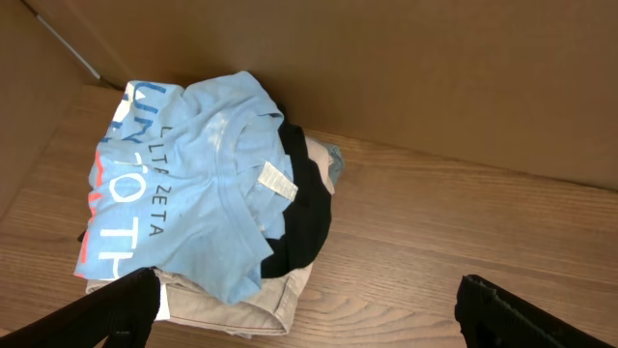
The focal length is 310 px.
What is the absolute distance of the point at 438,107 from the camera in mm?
405

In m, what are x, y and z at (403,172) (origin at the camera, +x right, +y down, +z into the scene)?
(0.154, -0.004, 0.521)

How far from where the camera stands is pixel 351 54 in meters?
0.343

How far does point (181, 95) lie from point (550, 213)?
1.928 feet

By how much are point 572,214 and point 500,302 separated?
22.99 inches

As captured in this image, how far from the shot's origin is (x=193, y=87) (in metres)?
0.375

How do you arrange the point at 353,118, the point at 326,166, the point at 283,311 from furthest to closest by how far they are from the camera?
the point at 353,118 > the point at 326,166 > the point at 283,311

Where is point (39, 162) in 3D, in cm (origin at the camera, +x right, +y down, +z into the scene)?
(-42.9, -1.9, 49.1)

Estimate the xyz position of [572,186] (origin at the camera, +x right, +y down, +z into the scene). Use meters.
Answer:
(0.448, 0.019, 0.531)

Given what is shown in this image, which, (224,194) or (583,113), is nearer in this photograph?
(224,194)

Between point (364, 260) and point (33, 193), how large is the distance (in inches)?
20.02

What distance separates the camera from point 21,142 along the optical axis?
0.464 metres

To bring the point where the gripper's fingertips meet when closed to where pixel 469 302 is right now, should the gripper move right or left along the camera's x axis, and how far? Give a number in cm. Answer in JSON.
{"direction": "right", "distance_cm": 4.6}

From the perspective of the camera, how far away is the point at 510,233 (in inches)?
19.39

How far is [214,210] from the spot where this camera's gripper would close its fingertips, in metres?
0.241

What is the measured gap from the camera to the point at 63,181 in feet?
1.579

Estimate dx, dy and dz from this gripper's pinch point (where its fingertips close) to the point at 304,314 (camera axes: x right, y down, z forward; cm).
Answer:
(-0.7, 15.7, 33.2)

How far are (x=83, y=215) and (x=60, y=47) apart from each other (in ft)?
0.871

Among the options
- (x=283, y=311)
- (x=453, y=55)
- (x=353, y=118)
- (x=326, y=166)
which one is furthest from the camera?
(x=353, y=118)

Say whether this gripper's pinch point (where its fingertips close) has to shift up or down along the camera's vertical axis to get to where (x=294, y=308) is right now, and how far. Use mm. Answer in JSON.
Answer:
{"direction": "down", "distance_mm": 127}

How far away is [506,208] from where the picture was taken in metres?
0.508

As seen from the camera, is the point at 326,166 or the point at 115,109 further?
the point at 115,109

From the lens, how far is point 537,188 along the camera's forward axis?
0.526 m

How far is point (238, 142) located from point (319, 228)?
0.450 ft

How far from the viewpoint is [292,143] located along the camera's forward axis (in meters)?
0.402

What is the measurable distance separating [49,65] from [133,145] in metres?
0.297

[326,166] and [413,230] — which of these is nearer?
[326,166]
